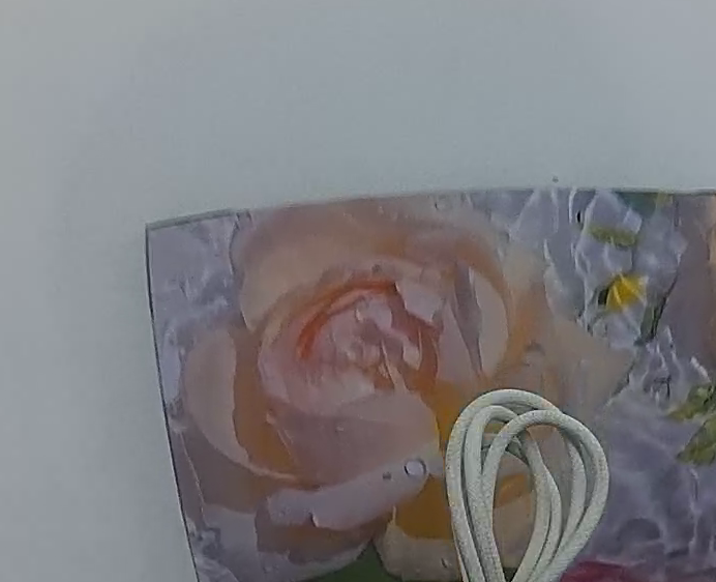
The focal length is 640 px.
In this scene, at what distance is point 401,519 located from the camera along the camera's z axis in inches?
10.59

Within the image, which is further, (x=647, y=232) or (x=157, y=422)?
(x=157, y=422)

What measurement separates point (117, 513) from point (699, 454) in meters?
0.302

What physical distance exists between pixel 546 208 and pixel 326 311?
105 mm

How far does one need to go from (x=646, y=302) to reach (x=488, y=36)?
0.145 meters

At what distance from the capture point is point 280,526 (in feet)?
0.883

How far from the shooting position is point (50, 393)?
0.293m

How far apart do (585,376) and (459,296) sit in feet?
0.221

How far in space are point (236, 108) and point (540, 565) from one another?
0.234m

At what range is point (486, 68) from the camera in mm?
281

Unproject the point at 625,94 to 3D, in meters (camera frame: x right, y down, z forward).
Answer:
(0.124, -0.104, 0.287)

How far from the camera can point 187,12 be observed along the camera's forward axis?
267mm

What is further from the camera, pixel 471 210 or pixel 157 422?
pixel 157 422

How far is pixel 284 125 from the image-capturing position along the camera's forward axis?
280 millimetres

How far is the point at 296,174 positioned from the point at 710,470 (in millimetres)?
244

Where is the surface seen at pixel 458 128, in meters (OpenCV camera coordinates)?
(0.043, -0.076, 0.285)

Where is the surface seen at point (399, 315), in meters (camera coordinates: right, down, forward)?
(0.018, 0.010, 0.271)

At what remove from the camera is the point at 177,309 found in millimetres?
273

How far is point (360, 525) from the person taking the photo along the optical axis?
0.882 feet

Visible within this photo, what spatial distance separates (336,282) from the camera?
272 mm

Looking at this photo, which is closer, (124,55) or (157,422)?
(124,55)
